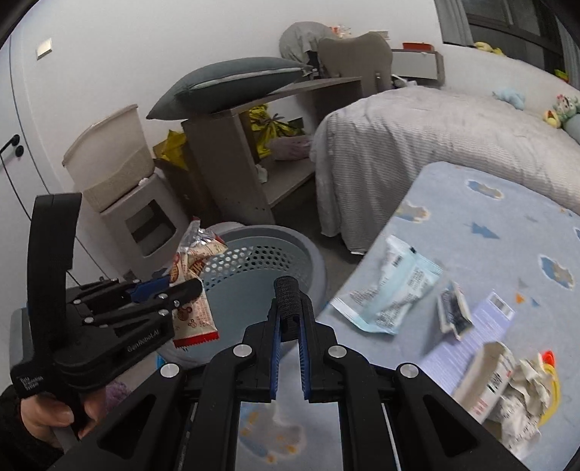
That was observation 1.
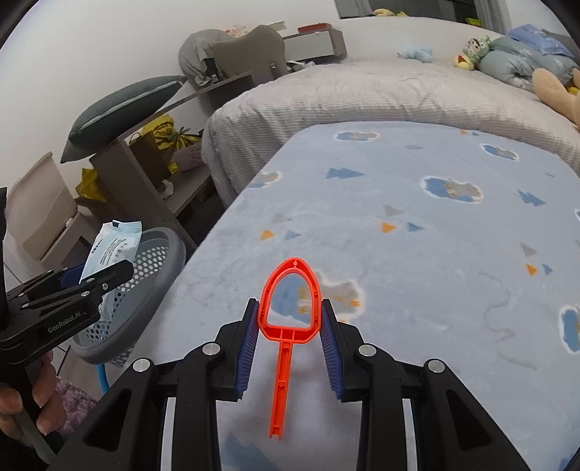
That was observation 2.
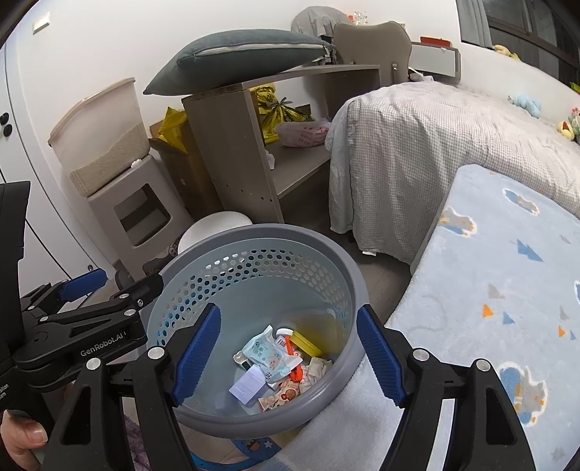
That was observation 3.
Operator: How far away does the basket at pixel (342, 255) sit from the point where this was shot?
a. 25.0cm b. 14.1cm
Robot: a
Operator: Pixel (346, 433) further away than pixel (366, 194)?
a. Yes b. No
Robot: b
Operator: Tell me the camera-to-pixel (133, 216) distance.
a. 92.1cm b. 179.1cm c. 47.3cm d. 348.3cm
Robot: a
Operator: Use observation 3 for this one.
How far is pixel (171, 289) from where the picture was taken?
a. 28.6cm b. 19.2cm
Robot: a
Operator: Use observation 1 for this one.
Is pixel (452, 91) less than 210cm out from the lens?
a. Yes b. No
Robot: a
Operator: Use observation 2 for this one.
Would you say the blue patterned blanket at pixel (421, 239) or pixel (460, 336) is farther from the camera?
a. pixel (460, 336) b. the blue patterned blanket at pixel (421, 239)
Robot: b
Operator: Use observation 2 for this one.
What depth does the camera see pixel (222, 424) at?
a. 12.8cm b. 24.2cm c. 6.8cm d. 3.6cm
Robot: a
